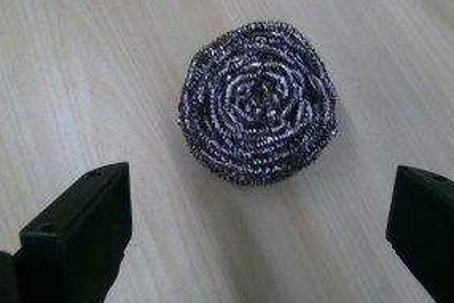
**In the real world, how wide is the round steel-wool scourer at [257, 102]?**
around 5.4 centimeters

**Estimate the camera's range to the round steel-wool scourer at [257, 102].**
around 11.7 centimeters

